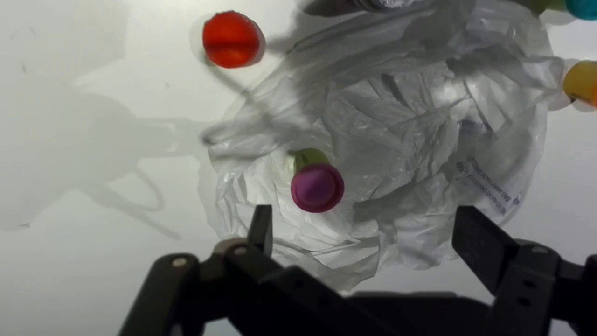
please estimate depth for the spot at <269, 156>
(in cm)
approximately 35.3 cm
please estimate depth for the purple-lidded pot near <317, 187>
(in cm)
approximately 31.9 cm
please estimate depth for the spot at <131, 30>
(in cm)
approximately 29.1 cm
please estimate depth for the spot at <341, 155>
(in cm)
approximately 35.6 cm
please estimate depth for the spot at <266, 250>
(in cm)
approximately 13.4 cm
